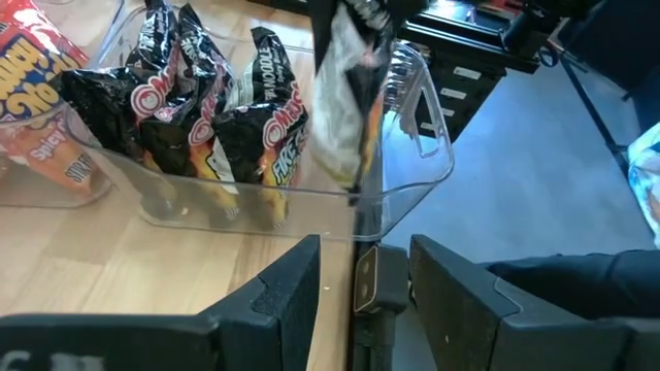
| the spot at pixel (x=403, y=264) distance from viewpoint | 0.8 ft |
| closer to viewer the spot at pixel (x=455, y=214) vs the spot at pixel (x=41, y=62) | the spot at pixel (x=41, y=62) |
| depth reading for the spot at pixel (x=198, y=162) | 0.8 ft |
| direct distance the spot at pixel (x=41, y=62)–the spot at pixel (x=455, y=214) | 4.9 ft |
